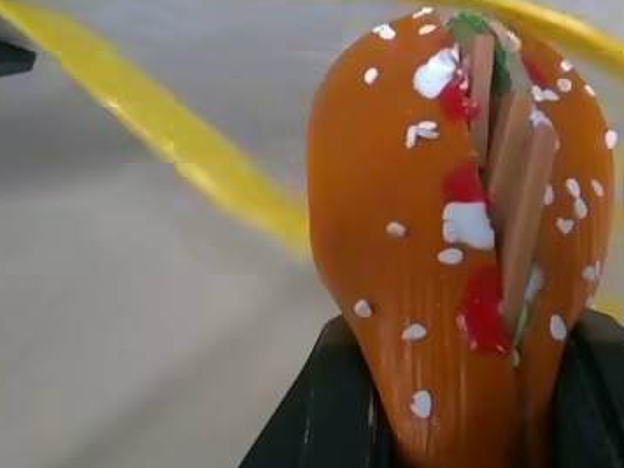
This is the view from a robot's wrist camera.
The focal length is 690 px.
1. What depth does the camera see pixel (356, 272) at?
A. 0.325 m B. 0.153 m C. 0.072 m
C
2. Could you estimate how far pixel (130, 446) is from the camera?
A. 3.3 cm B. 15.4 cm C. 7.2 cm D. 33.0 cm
B
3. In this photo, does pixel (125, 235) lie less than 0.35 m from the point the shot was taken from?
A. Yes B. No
A
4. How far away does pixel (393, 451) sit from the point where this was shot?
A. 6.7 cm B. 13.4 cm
A
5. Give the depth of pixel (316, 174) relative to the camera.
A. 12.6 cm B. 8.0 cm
B
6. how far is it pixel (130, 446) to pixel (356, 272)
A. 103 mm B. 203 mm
A
